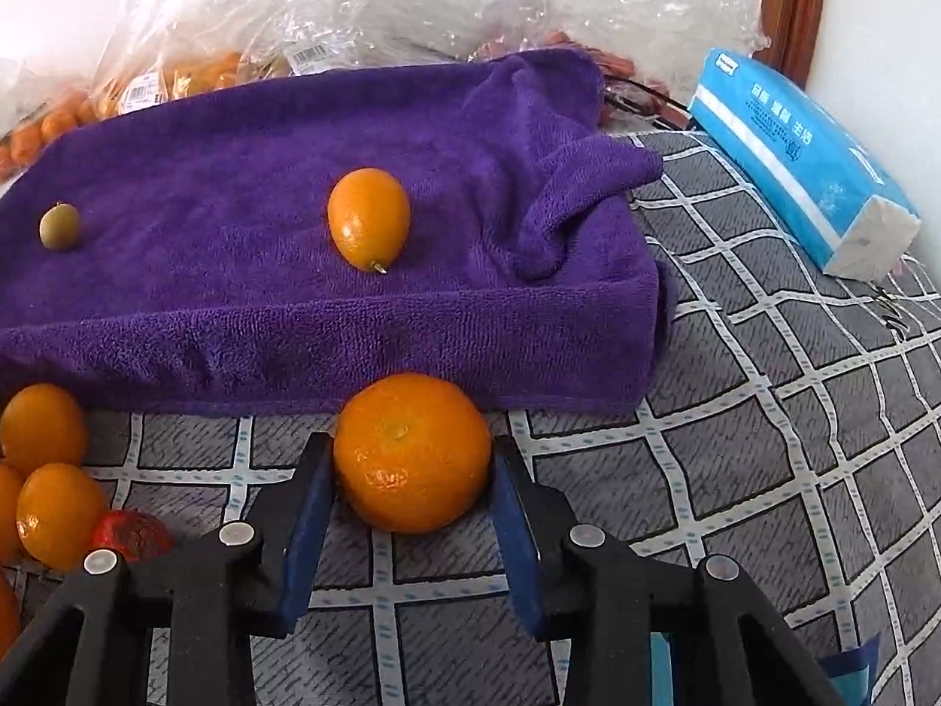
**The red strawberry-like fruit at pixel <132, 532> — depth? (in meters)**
About 0.10 meters.

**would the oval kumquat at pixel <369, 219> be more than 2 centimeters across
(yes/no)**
Yes.

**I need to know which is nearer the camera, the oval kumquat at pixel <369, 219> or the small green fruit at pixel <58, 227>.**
The oval kumquat.

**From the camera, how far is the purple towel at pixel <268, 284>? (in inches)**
About 7 inches.

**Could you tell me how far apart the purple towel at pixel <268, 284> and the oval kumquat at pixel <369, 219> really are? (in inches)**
About 2 inches.

